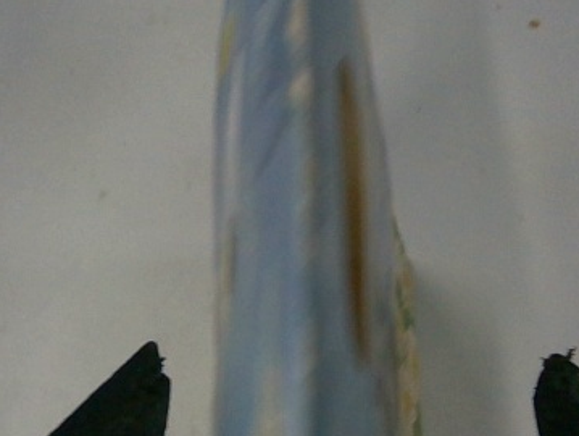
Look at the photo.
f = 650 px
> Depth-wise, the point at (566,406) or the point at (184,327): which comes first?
point at (566,406)
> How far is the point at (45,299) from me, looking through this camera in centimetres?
23.0
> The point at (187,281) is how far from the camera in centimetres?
23.2
